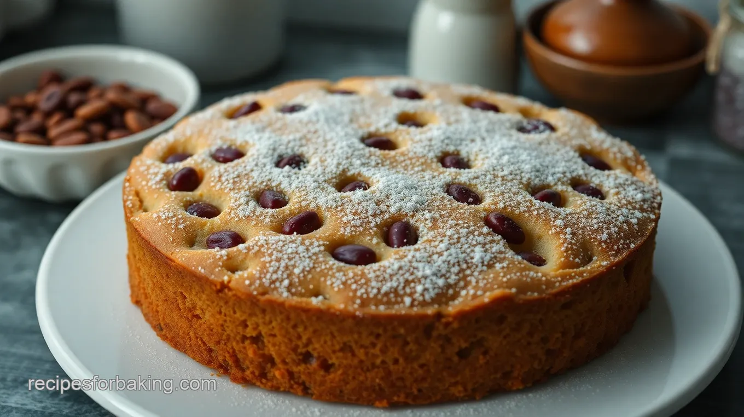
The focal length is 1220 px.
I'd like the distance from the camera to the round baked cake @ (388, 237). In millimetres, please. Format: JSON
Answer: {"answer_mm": 518}
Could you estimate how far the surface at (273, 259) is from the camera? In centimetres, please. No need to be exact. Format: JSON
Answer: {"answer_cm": 50}
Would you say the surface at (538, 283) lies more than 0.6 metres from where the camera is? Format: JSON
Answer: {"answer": false}
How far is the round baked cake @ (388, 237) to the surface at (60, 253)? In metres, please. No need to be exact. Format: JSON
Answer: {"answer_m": 0.17}
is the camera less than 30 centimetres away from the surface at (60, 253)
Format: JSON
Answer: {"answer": false}
